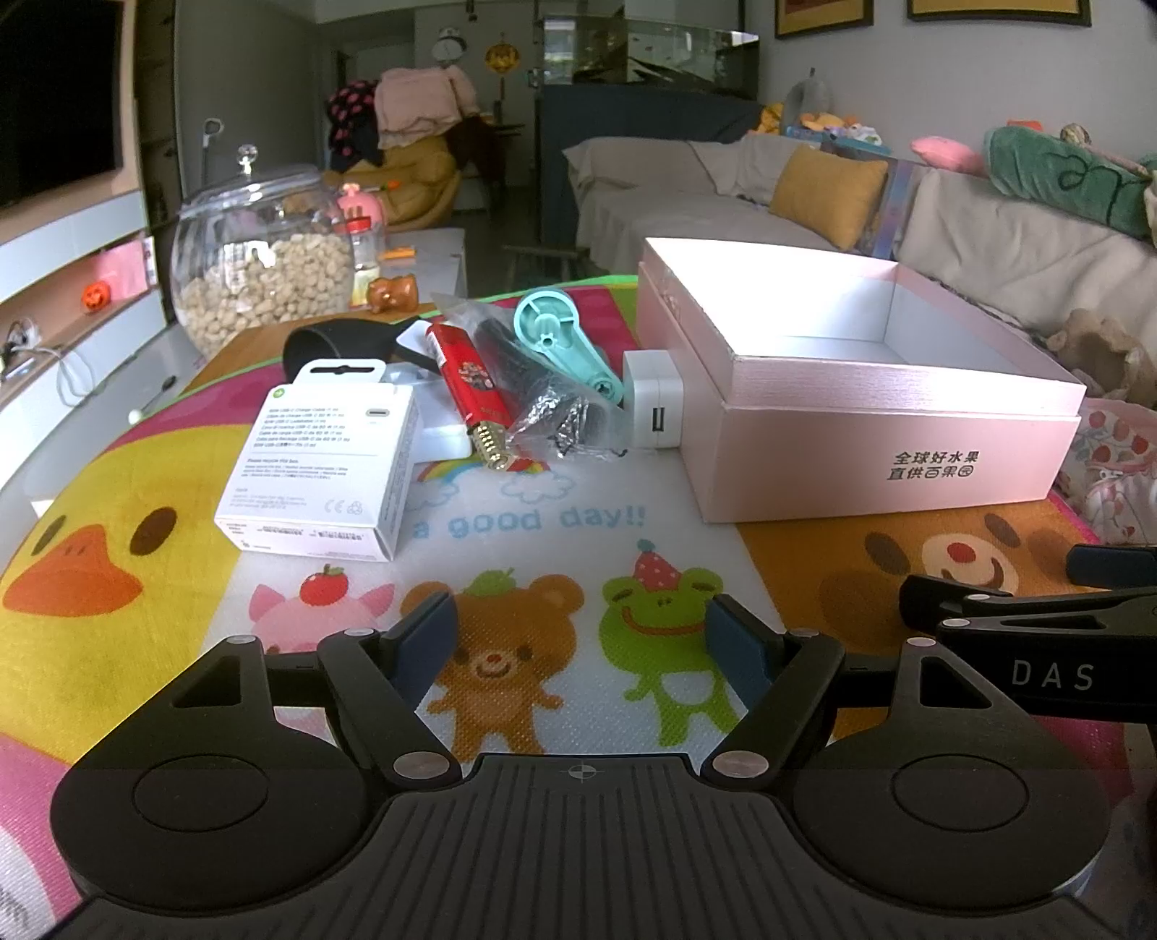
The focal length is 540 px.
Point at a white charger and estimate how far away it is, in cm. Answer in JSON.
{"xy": [654, 408], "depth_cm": 23.0}
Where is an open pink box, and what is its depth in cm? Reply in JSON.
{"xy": [889, 426], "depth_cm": 17.8}
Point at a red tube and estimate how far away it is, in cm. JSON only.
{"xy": [471, 382], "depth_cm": 23.0}
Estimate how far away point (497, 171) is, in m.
3.413
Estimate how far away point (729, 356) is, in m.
0.169
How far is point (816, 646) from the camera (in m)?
0.091
